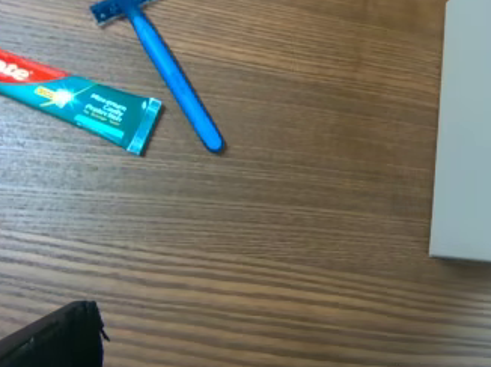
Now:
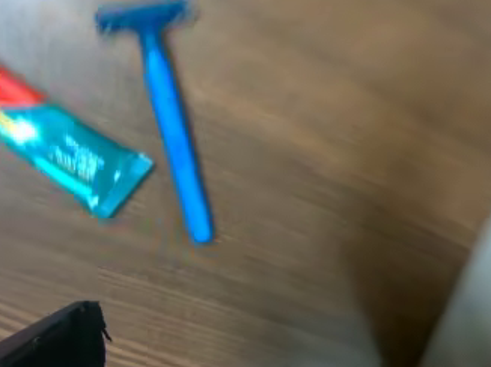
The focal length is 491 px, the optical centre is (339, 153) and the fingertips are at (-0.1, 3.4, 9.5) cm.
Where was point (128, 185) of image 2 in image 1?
[149, 124]
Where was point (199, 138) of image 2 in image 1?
[191, 78]
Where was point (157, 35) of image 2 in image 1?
[137, 8]
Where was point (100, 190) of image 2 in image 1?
[129, 131]
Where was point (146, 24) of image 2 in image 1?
[128, 6]
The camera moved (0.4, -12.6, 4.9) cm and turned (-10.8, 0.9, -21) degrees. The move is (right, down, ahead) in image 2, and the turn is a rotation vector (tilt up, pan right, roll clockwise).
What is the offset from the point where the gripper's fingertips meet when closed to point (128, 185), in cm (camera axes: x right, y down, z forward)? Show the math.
Same point in image 1: (149, 124)
Lens distortion: small
With the camera's turn undone = (149, 124) rotated by (10.8, -0.9, 21) degrees = (173, -42)
Disparity in y = -42 − 185 = -227 px
Pixels from centre = -42 − 153 = -195 px
Depth = (focal length × move down − pixels from centre × move ahead) ÷ disparity = (491 × (-12.6) − (-195) × 4.9) ÷ (-227) = (-6186.6 − (-955.5)) ÷ (-227) = -5231.1 ÷ (-227) = 23.0 cm
Right of the camera = (x − centre x) × depth ÷ focal length = (128 − 339) × 23.0 ÷ 491 = -9.9 cm
Down from the camera = (y − centre y) × depth ÷ focal length = (185 − 153) × 23.0 ÷ 491 = 1.5 cm
From the fingertips = (right, down, depth) − fingertips = (-9.9, 1.5, 23.0) − (-0.1, 3.4, 9.5) = (-9.8, -1.9, 13.5) cm
Is that point where the fingertips would close? no
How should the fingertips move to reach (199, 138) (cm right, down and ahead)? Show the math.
Same point in image 1: (191, 78)
Lens distortion: small
With the camera's turn undone = (191, 78) rotated by (10.8, -0.9, 21) degrees = (230, -73)
Disparity in y = -73 − 138 = -211 px
Pixels from centre = -73 − 153 = -226 px
Depth = (focal length × move down − pixels from centre × move ahead) ÷ disparity = (491 × (-12.6) − (-226) × 4.9) ÷ (-211) = (-6186.6 − (-1107.4)) ÷ (-211) = -5079.2 ÷ (-211) = 24.1 cm
Right of the camera = (x − centre x) × depth ÷ focal length = (199 − 339) × 24.1 ÷ 491 = -6.9 cm
Down from the camera = (y − centre y) × depth ÷ focal length = (138 − 153) × 24.1 ÷ 491 = -0.7 cm
From the fingertips = (right, down, depth) − fingertips = (-6.9, -0.7, 24.1) − (-0.1, 3.4, 9.5) = (-6.8, -4.1, 14.6) cm
Is that point where the fingertips would close? no
